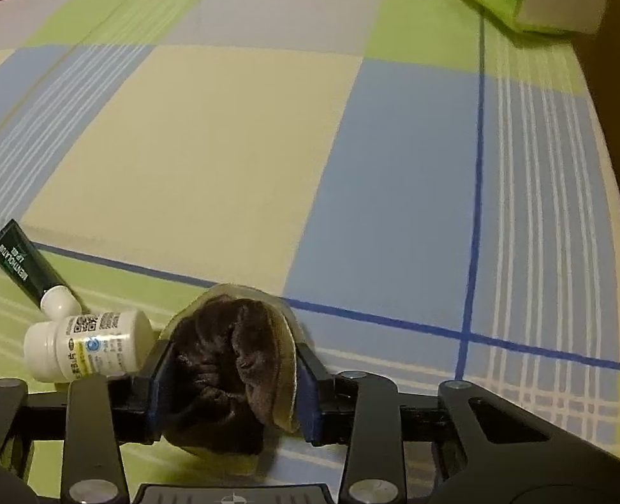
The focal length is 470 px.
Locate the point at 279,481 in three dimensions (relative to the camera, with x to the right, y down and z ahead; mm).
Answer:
(-8, 75, 143)

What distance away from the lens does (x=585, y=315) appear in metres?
0.172

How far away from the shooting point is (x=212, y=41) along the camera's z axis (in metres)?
0.285

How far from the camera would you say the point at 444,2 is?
1.008 feet

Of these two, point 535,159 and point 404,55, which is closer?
point 535,159

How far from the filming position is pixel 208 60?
10.72 inches

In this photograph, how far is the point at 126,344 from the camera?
0.491ft

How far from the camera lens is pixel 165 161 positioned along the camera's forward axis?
22.5 cm

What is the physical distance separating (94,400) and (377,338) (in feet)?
0.370

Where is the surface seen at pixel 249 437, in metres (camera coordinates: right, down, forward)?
(-0.015, 0.049, 0.117)

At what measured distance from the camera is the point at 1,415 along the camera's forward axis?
0.067 m

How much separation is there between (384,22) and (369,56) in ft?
0.148

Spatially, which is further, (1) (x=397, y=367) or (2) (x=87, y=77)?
(2) (x=87, y=77)

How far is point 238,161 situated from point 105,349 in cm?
11.2

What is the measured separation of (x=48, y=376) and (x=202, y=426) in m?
0.076

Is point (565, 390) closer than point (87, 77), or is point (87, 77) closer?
point (565, 390)

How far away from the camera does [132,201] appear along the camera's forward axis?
0.689 ft
